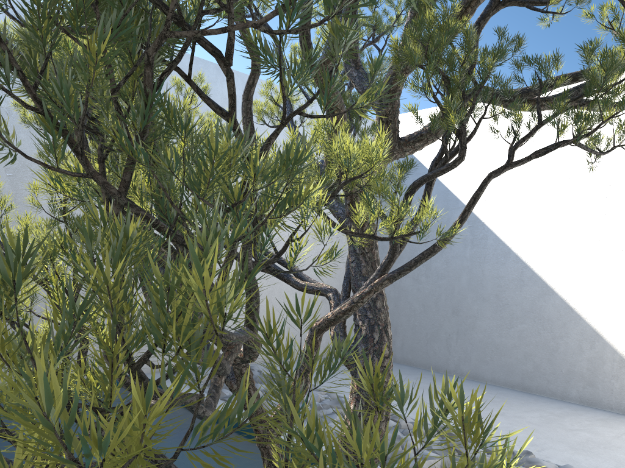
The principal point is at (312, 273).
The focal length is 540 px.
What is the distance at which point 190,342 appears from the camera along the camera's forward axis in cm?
27

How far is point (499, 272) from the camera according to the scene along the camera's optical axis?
5.06m

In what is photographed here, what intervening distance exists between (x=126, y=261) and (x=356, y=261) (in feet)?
5.78

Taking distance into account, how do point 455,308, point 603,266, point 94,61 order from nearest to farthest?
1. point 94,61
2. point 603,266
3. point 455,308

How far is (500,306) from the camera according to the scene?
504 centimetres

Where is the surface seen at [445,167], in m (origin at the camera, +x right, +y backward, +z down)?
(0.35, -1.40, -0.27)

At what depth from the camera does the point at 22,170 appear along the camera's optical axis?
3.84m

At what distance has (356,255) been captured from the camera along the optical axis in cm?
207

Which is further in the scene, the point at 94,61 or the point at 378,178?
the point at 378,178

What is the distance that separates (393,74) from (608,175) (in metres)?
3.35

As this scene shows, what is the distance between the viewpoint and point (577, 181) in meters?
4.57

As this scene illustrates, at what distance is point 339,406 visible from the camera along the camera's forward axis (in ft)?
12.4

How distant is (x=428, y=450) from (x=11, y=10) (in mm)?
3999

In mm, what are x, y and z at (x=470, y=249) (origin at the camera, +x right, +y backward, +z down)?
(1553, -5292, -231)

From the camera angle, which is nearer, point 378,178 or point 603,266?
point 378,178

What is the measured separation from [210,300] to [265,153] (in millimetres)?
346

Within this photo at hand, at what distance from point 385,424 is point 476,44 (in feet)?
4.30

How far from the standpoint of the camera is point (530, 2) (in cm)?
162

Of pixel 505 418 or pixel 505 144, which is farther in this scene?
pixel 505 144

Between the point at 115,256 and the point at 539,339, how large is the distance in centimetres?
494

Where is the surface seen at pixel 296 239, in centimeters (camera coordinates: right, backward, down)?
(-2, -60, -4)

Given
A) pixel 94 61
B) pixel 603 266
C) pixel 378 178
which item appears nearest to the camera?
pixel 94 61

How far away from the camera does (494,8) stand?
164 cm
